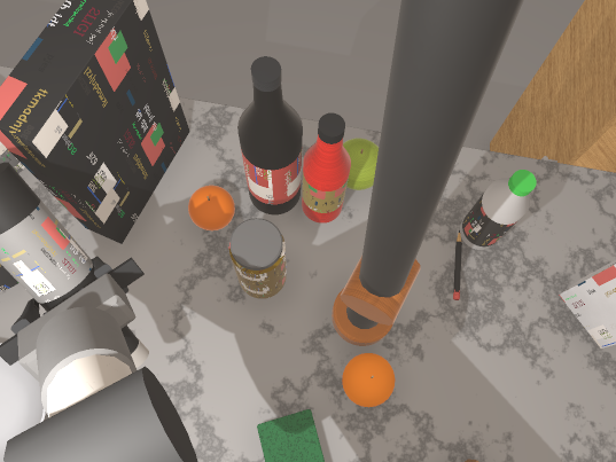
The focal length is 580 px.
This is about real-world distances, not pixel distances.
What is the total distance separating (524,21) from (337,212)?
1.629 m

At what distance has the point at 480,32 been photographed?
0.226 metres

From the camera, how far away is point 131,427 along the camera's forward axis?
311 millimetres

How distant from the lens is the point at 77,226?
2.761ft

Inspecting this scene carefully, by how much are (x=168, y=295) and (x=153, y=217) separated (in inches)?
4.63

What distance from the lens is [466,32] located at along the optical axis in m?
0.226

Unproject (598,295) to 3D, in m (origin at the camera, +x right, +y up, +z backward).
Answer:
(0.381, -0.084, -0.737)

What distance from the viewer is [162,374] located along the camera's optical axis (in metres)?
0.776

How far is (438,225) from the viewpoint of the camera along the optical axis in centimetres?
85.6

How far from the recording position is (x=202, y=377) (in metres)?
0.775

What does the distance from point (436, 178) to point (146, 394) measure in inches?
8.10

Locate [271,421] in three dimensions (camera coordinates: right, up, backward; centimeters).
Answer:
(-4.5, -23.8, -73.0)

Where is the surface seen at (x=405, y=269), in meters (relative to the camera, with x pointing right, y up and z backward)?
(0.089, -0.035, -0.523)

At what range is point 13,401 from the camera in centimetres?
75.7

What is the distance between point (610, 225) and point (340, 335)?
0.453 metres

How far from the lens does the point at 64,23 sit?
0.597 meters

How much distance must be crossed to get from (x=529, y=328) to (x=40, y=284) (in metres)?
0.621
